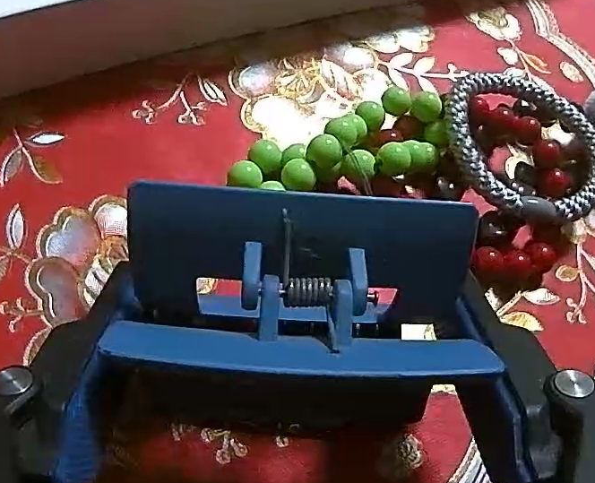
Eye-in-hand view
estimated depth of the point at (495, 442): 3 in.
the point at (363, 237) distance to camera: 4 in.
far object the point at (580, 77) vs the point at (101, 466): The point at (580, 77).
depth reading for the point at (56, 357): 3 in.
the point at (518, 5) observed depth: 9 in.
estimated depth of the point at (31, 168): 6 in.
